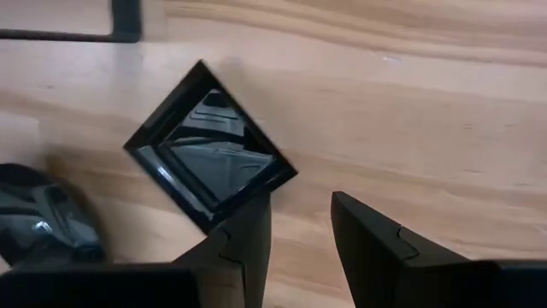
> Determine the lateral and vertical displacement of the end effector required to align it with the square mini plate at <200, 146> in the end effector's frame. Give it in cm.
5.1 centimetres left, then 0.9 centimetres up
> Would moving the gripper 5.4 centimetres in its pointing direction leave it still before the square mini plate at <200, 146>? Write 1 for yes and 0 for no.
0
